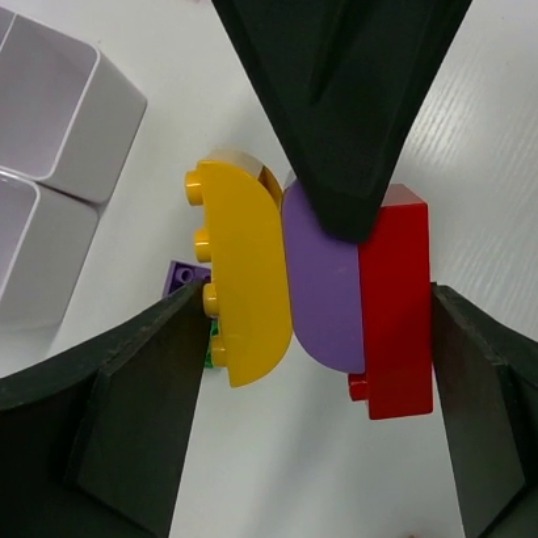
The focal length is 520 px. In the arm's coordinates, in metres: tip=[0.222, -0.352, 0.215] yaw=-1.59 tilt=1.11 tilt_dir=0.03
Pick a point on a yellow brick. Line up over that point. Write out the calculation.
Yellow brick: pixel (246, 272)
Where the gripper would land: (317, 295)
Offset right in the picture ≈ -0.016 m
Offset up in the picture ≈ 0.005 m
Picture right, in the arm's axes = (cos(yaw), sin(yaw)) = (cos(-1.59), sin(-1.59)) = (-0.019, -1.000)
Picture up, in the arm's axes = (-sin(yaw), cos(yaw)) = (1.000, -0.019)
Move = offset right × picture right + offset up × picture up = -0.016 × (-0.019, -1.000) + 0.005 × (1.000, -0.019) = (0.005, 0.016) m
Goal = tip + move = (0.222, -0.352) + (0.005, 0.016) = (0.227, -0.336) m
Distance to move = √(0.005² + 0.016²) = 0.017 m
Already lined up (within 0.02 m)? 0.017 < 0.02, so yes
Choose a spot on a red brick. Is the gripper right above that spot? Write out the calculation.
Red brick: pixel (395, 311)
Where the gripper would land: (317, 295)
Offset right in the picture ≈ 0.022 m
Offset up in the picture ≈ -0.006 m
Picture right, in the arm's axes = (cos(yaw), sin(yaw)) = (cos(-1.59), sin(-1.59)) = (-0.019, -1.000)
Picture up, in the arm's axes = (-sin(yaw), cos(yaw)) = (1.000, -0.019)
Move = offset right × picture right + offset up × picture up = 0.022 × (-0.019, -1.000) + (-0.006) × (1.000, -0.019) = (-0.006, -0.022) m
Goal = tip + move = (0.222, -0.352) + (-0.006, -0.022) = (0.216, -0.374) m
Distance to move = √((-0.006)² + (-0.022)²) = 0.023 m
Lined up (within 0.02 m)? 0.023 ≥ 0.02, so no
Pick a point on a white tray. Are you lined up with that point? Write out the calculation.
White tray: pixel (75, 139)
Where the gripper would land: (317, 295)
Offset right in the picture ≈ -0.178 m
Offset up in the picture ≈ 0.120 m
Picture right, in the arm's axes = (cos(yaw), sin(yaw)) = (cos(-1.59), sin(-1.59)) = (-0.019, -1.000)
Picture up, in the arm's axes = (-sin(yaw), cos(yaw)) = (1.000, -0.019)
Move = offset right × picture right + offset up × picture up = -0.178 × (-0.019, -1.000) + 0.120 × (1.000, -0.019) = (0.123, 0.176) m
Goal = tip + move = (0.222, -0.352) + (0.123, 0.176) = (0.345, -0.176) m
Distance to move = √(0.123² + 0.176²) = 0.215 m
Lined up (within 0.02 m)? 0.215 ≥ 0.02, so no
